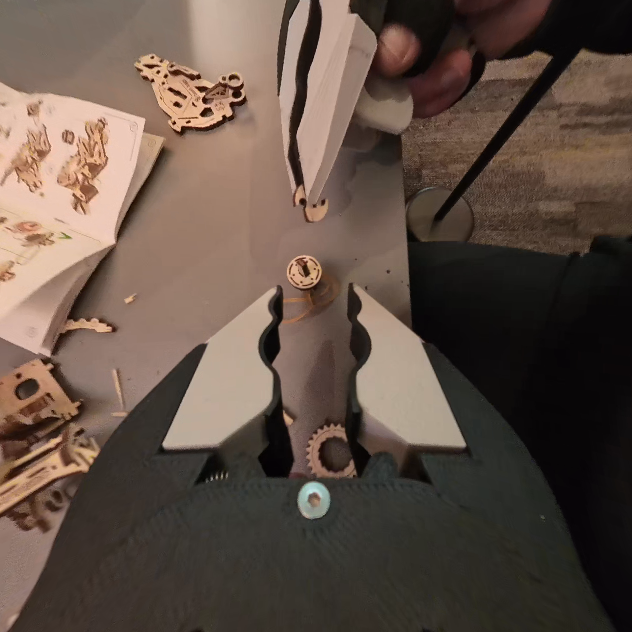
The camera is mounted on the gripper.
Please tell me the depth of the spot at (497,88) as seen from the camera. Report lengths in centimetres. 99.0 centimeters
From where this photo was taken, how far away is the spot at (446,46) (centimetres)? 14.4 centimeters
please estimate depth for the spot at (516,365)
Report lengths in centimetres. 18.6 centimeters
